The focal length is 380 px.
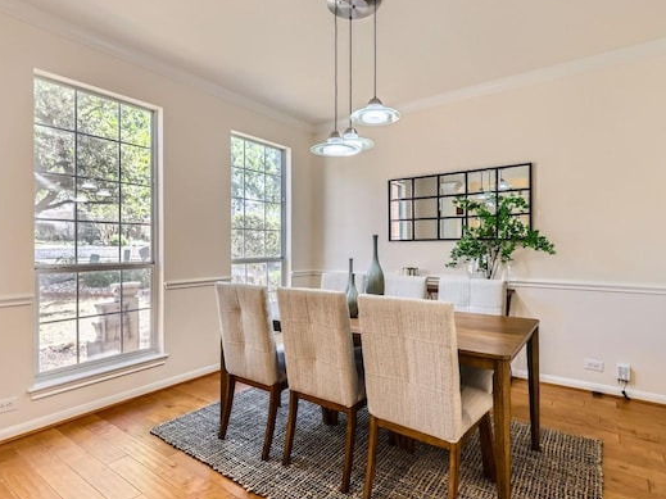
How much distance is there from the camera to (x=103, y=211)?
2.93 meters

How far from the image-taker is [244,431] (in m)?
2.46

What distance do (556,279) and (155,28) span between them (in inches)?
144

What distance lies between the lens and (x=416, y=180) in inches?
156

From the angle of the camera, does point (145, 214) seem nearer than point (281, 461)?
No

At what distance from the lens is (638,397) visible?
291cm

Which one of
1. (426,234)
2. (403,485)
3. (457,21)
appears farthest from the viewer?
(426,234)

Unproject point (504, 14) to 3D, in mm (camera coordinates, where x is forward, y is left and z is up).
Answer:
(2427, -1106, 1509)

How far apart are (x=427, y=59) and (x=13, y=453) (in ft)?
12.6

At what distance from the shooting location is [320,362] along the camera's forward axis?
1.96 meters

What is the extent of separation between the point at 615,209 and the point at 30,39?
4337 mm

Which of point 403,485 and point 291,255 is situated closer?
point 403,485

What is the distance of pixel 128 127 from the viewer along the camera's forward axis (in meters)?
3.10

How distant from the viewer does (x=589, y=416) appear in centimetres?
265

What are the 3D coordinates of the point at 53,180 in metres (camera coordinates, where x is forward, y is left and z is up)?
(2.66, 1.93, 0.48)

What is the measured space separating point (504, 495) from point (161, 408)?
7.73 ft

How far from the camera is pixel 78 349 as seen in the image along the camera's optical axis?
111 inches

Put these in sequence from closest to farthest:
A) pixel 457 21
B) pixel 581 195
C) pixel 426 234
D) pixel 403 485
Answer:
pixel 403 485
pixel 457 21
pixel 581 195
pixel 426 234

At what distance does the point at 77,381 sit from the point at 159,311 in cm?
75

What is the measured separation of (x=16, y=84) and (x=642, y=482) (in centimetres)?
420

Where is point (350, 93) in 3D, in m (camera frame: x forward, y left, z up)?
(3.61, -0.17, 1.49)

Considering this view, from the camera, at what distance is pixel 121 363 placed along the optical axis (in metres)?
3.00

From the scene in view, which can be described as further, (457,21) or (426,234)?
(426,234)
